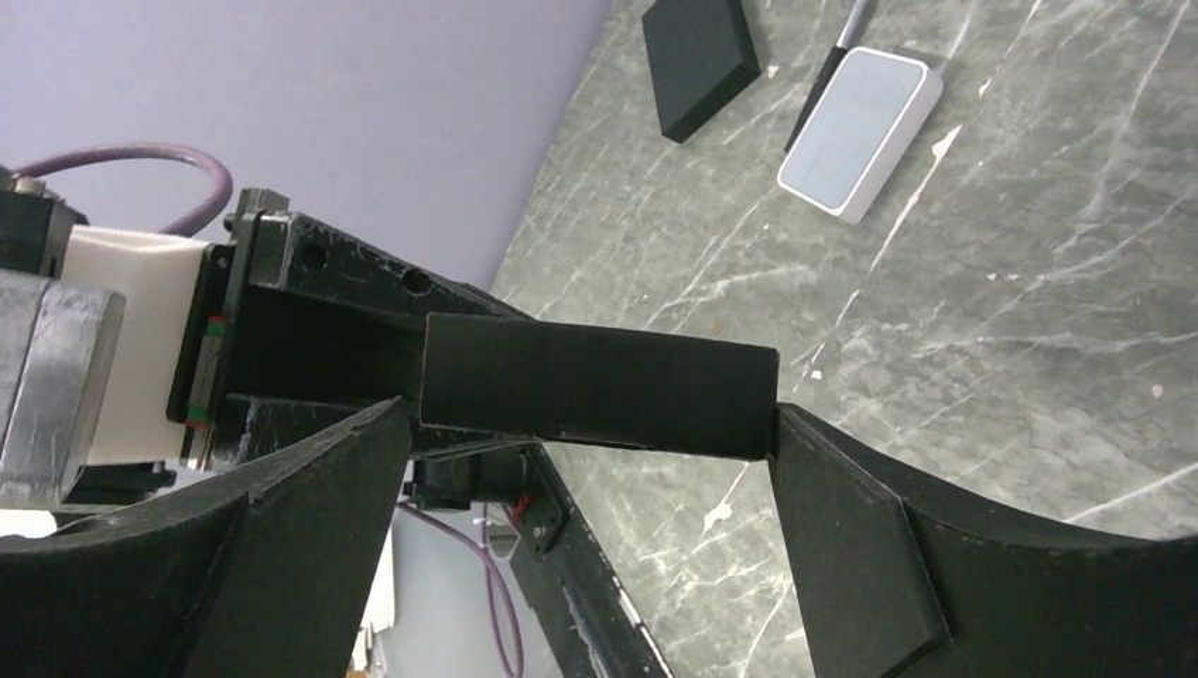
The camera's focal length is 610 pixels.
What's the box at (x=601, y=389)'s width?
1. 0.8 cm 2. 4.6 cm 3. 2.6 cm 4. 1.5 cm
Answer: 3
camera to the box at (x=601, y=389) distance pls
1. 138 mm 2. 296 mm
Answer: 1
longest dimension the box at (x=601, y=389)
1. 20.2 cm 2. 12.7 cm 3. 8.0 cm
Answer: 3
